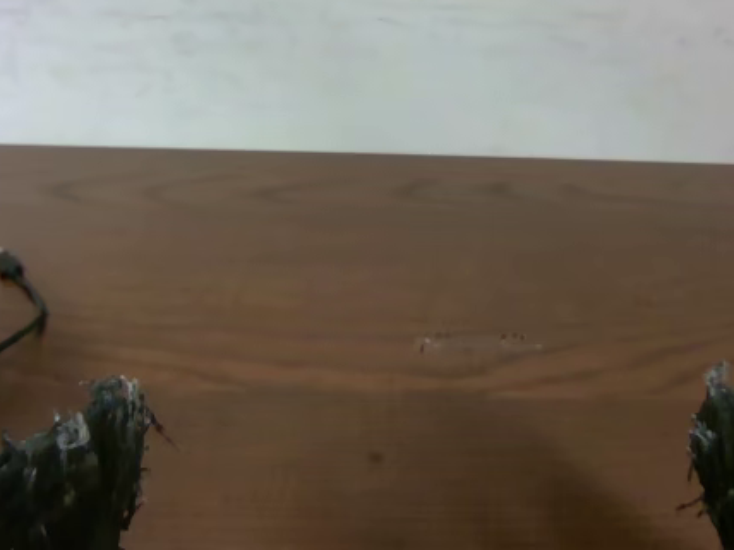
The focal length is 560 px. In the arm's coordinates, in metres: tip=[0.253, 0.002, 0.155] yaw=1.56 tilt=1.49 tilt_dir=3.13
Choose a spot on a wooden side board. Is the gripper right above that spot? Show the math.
Wooden side board: pixel (419, 334)
Going straight down, the gripper lands: below the image
Offset right in the image ≈ 0.009 m
Offset up in the image ≈ 0.221 m
Image right, in the arm's axes = (cos(yaw), sin(yaw)) = (cos(1.56), sin(1.56)) = (0.011, 1.000)
Image up, in the arm's axes = (-sin(yaw), cos(yaw)) = (-1.000, 0.011)
Move = offset right × image right + offset up × image up = 0.009 × (0.011, 1.000) + 0.221 × (-1.000, 0.011) = (-0.221, 0.011) m
Goal = tip + move = (0.253, 0.002) + (-0.221, 0.011) = (0.032, 0.013) m
Length of the move = √((-0.221)² + 0.011²) = 0.221 m
Lined up (within 0.02 m)? 0.221 ≥ 0.02, so no
